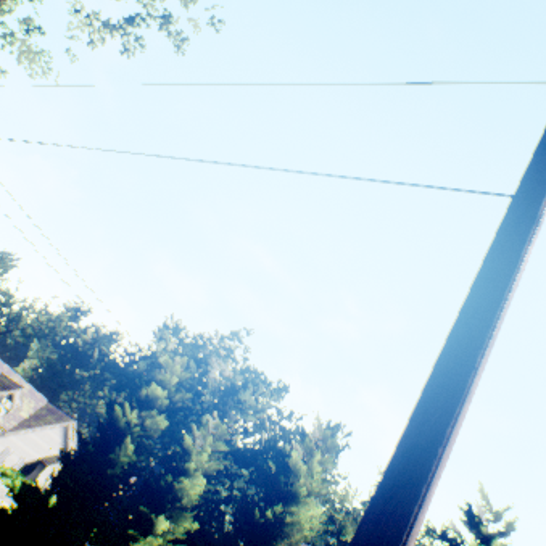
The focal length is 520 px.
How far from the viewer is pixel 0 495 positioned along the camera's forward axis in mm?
41305

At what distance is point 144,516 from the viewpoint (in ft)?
67.3

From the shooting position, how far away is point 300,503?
19.0 meters

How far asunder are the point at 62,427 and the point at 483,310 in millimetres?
59843

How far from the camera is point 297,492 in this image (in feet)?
62.0

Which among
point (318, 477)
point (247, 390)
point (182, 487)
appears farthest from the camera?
point (247, 390)

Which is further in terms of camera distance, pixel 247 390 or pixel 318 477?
pixel 247 390

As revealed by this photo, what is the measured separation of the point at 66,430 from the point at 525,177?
60.3m

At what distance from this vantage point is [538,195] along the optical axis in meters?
2.82

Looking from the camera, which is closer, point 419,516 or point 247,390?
point 419,516

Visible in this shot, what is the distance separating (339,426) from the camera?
26.2 m

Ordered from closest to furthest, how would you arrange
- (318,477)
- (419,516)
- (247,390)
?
1. (419,516)
2. (318,477)
3. (247,390)

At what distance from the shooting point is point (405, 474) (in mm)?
2077

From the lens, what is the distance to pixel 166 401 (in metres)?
24.5

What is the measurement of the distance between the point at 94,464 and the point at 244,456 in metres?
6.56

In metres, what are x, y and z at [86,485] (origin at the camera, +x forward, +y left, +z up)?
(22.48, 7.50, -8.56)

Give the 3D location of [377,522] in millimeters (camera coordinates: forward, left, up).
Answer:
(1999, -404, -924)

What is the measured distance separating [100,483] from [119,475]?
826 millimetres

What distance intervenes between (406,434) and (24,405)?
60.2 m

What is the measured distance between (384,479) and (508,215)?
160 cm

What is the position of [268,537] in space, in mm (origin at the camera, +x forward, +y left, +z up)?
(18162, 43, -8738)

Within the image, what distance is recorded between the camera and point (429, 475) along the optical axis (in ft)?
6.82

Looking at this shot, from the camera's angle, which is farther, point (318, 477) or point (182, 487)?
point (182, 487)
